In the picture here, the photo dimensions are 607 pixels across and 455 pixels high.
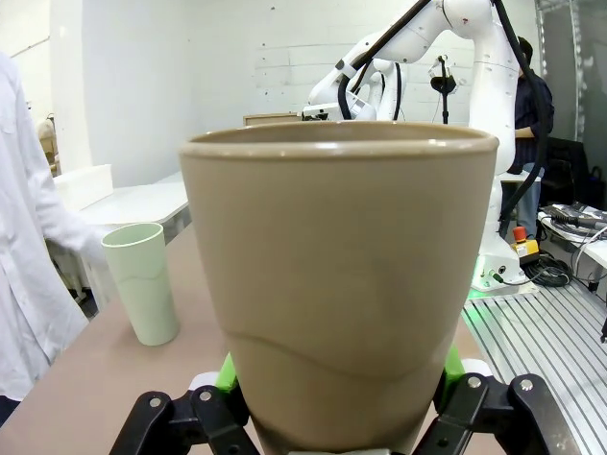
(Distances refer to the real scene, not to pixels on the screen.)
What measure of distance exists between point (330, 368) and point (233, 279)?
29 mm

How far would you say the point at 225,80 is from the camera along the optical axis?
324.2 centimetres

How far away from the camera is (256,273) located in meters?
0.07

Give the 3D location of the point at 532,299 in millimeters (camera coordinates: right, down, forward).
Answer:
(571, 173, 724)

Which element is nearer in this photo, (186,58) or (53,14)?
(53,14)

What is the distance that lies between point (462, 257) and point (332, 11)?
11.821 feet

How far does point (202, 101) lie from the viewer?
3312 millimetres

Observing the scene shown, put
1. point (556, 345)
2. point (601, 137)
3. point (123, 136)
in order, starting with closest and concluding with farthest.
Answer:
point (556, 345) → point (123, 136) → point (601, 137)

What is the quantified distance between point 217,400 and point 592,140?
12.221ft

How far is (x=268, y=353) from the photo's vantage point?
76 mm

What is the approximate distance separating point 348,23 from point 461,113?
1.45 m

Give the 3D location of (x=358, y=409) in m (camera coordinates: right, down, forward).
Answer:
(0.014, 0.046, 0.079)

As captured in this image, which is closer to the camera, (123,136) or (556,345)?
(556,345)

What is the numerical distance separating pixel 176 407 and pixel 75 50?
2.11 metres

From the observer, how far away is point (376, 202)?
5.6cm

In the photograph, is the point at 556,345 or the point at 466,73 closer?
the point at 556,345

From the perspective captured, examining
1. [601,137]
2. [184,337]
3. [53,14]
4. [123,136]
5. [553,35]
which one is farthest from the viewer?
[553,35]

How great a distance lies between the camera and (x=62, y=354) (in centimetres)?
41.7

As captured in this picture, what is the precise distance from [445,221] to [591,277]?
3.382 ft

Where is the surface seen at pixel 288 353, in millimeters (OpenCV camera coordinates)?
(-3, 28, 73)

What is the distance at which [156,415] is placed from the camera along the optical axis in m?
0.08

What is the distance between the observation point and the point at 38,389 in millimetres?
340

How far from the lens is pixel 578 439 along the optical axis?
338 millimetres
